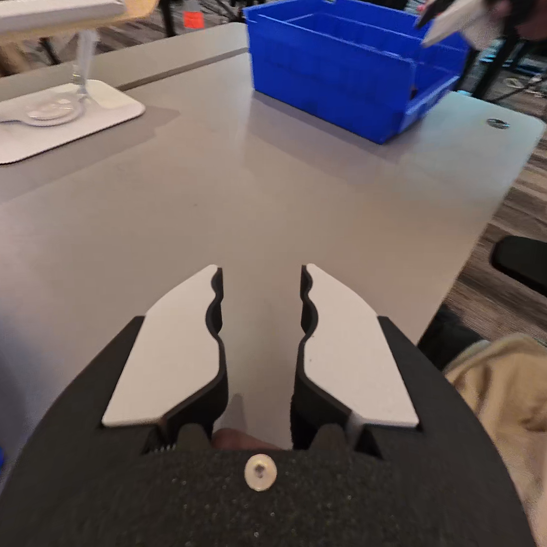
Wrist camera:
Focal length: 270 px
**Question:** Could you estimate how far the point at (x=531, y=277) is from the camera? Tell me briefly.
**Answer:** About 345 millimeters from the camera.

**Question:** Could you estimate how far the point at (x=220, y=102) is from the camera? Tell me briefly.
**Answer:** About 467 millimeters from the camera.

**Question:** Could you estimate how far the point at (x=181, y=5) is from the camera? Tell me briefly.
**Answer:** About 3591 millimeters from the camera.

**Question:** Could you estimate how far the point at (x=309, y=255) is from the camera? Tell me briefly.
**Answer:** About 277 millimeters from the camera.

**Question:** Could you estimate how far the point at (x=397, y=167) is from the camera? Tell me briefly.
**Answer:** About 384 millimeters from the camera.

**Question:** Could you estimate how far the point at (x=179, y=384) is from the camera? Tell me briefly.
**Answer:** About 67 millimeters from the camera.

